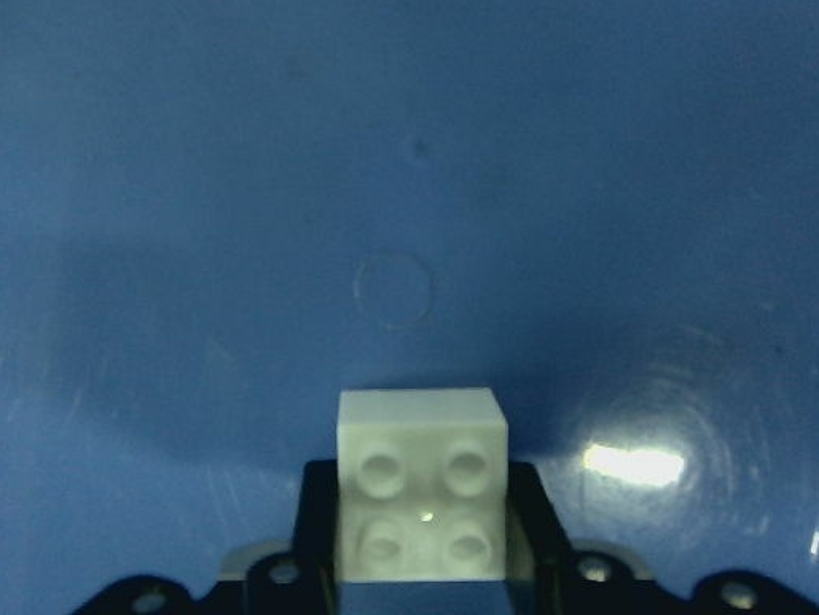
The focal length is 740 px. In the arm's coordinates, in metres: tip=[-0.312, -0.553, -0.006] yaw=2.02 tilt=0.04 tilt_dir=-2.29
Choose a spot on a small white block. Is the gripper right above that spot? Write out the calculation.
Small white block: pixel (419, 451)
Spot straight below the gripper: (426, 500)
Gap right in the image: about -0.002 m
Gap up in the image: about 0.018 m
Image right, in the arm's axes = (cos(yaw), sin(yaw)) = (cos(2.02), sin(2.02)) = (-0.434, 0.901)
Image up, in the arm's axes = (-sin(yaw), cos(yaw)) = (-0.901, -0.434)
Move = gap right * image right + gap up * image up = -0.002 * (-0.434, 0.901) + 0.018 * (-0.901, -0.434) = (-0.015, -0.010) m
Goal = tip + move = (-0.312, -0.553) + (-0.015, -0.010) = (-0.327, -0.563) m
Length of the move = sqrt((-0.015)^2 + (-0.010)^2) = 0.018 m
Lined up (within 0.02 m)? 0.018 < 0.02, so yes
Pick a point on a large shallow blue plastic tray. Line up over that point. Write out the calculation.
Large shallow blue plastic tray: pixel (235, 137)
Spot straight below the gripper: (426, 500)
Gap right in the image: about -0.039 m
Gap up in the image: about 0.079 m
Image right, in the arm's axes = (cos(yaw), sin(yaw)) = (cos(2.02), sin(2.02)) = (-0.434, 0.901)
Image up, in the arm's axes = (-sin(yaw), cos(yaw)) = (-0.901, -0.434)
Move = gap right * image right + gap up * image up = -0.039 * (-0.434, 0.901) + 0.079 * (-0.901, -0.434) = (-0.054, -0.069) m
Goal = tip + move = (-0.312, -0.553) + (-0.054, -0.069) = (-0.366, -0.622) m
Length of the move = sqrt((-0.054)^2 + (-0.069)^2) = 0.088 m
Lined up before moving (within 0.02 m)? 0.088 >= 0.02, so no
